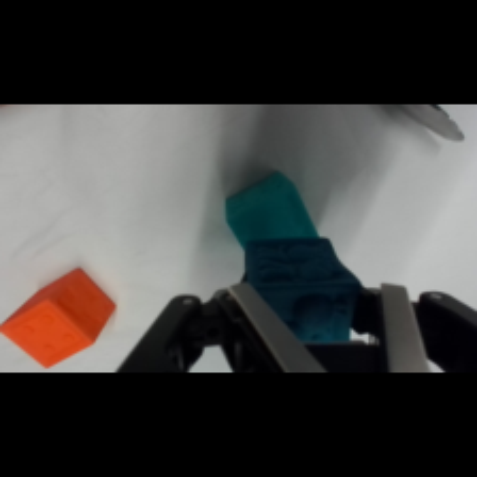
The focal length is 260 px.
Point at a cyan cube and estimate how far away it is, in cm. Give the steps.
Pixel: (271, 214)
Edges: (235, 233), (302, 200)
Span in the image = √((302 − 235)² + (233 − 200)²) = 75 px
Actual span ≈ 5.3 cm
Depth = focal length × actual span ÷ span in the image = 260 × 5.3 ÷ 75 = 18.4 cm
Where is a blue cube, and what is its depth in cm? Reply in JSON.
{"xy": [303, 282], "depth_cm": 12.4}
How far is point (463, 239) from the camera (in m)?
0.256
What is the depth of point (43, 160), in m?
0.208
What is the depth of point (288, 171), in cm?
22.2
